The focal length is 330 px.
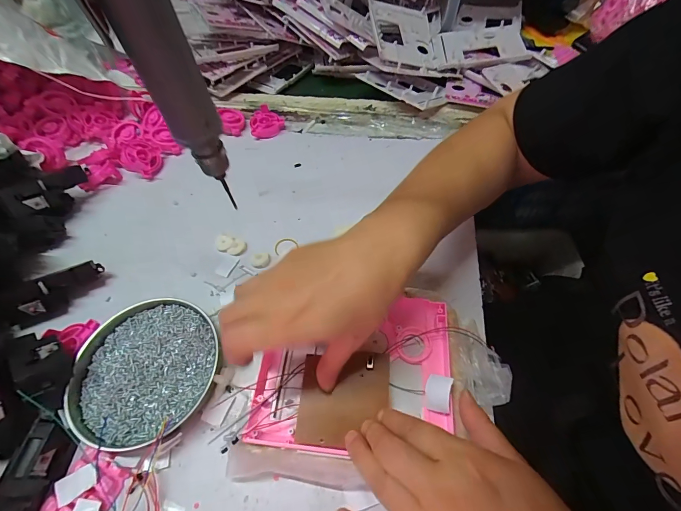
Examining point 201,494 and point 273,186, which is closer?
point 201,494

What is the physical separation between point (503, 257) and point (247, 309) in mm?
967

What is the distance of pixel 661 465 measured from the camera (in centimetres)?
20.0

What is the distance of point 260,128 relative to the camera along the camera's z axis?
523mm

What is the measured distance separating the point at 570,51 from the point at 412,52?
0.270 meters

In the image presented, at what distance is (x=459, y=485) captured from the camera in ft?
0.600

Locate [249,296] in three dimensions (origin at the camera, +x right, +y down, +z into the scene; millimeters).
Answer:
(-64, 29, 233)

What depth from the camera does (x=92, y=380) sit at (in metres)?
0.315

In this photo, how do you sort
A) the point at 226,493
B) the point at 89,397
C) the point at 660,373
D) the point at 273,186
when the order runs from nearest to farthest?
the point at 660,373
the point at 226,493
the point at 89,397
the point at 273,186

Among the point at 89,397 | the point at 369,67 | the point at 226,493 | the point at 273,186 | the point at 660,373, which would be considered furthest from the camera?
the point at 369,67

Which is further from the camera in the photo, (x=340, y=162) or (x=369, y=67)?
(x=369, y=67)

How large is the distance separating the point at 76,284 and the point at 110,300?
44 mm

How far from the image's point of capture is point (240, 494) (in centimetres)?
27.3

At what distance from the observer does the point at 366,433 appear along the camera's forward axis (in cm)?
24.7

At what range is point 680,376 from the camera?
0.599 feet

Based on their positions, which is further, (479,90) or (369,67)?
(369,67)

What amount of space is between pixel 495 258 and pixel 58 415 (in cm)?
103.6

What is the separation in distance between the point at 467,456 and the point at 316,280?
13.8 cm

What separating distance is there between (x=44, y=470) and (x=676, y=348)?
0.448 metres

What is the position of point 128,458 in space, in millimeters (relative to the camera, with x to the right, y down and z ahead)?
(-180, 173, 280)

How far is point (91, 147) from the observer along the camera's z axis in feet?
1.794

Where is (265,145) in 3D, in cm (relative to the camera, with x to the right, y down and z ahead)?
(-11.8, -17.3, 52.1)

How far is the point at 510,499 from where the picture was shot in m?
0.173
